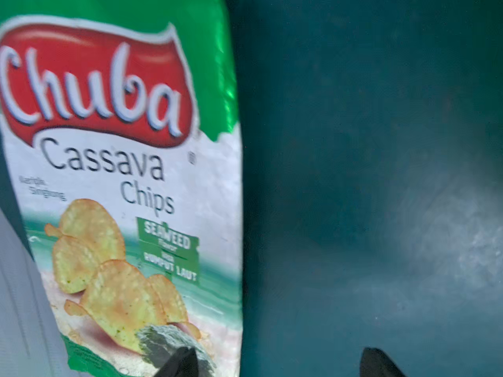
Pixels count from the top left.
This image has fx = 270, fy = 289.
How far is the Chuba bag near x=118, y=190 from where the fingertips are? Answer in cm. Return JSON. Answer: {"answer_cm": 13.0}
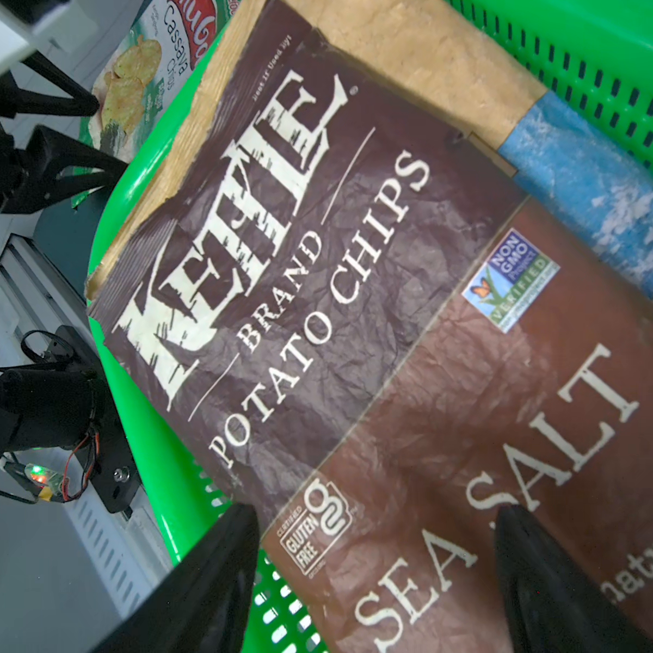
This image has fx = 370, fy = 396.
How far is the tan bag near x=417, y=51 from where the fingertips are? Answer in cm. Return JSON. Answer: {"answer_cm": 15.8}
